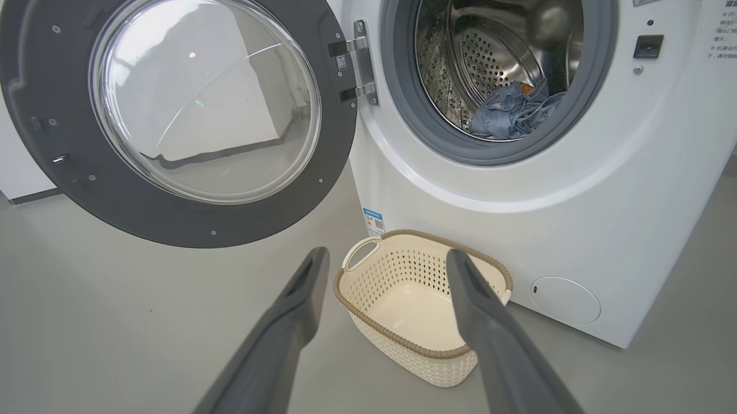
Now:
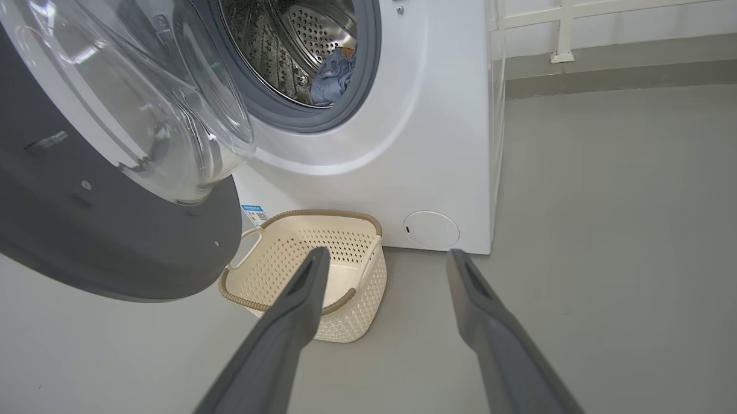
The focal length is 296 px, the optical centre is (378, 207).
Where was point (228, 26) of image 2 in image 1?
[415, 42]
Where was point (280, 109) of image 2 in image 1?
[436, 129]
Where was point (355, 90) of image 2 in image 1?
[544, 134]
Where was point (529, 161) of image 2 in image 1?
[689, 250]
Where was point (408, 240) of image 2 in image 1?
[529, 300]
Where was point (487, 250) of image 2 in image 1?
[624, 344]
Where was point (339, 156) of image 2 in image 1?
[489, 194]
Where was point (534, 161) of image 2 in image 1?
[696, 252]
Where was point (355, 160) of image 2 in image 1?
[506, 203]
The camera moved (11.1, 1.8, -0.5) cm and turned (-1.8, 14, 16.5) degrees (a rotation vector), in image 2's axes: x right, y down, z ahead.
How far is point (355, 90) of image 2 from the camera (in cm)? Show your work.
Match in image 1: (544, 134)
Lens distortion: small
Without the rotation = (544, 134) rotated by (1.8, -14, -16.5) degrees = (435, 100)
Parallax in x = 435 − 355 = 80 px
Pixels from centre = 435 − 378 = 57 px
Depth = (focal length × move right − pixels from centre × move ahead) / parallax = (296 × 11.1 − 57 × (-0.5)) / 80 = (3285.6 − (-28.5)) / 80 = 3314.1 / 80 = 41.4 cm
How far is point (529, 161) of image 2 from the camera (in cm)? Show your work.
Match in image 1: (689, 250)
Lens distortion: too large to triangulate
Depth ≈ 74.5 cm
